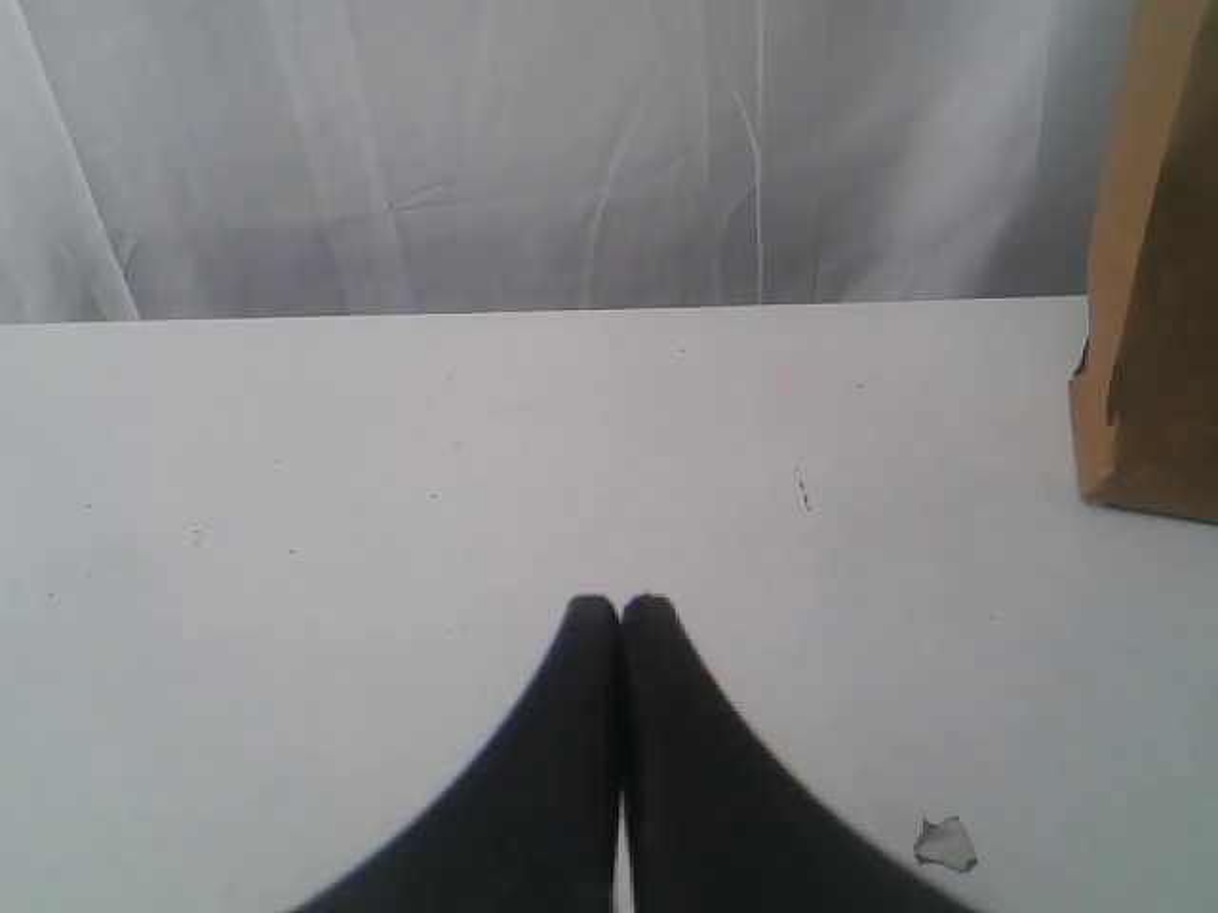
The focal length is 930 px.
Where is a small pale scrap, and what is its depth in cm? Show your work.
Location: (942, 841)
Edges: (914, 844), (973, 844)
Size in pixels = 973 − 914 = 59 px
Real size ≈ 2.0 cm
Depth = focal length × real size ÷ size in pixels = 930 × 2.0 ÷ 59 = 31.5 cm
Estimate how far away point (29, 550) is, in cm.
50.6
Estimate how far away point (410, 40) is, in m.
0.751
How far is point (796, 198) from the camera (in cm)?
79.9
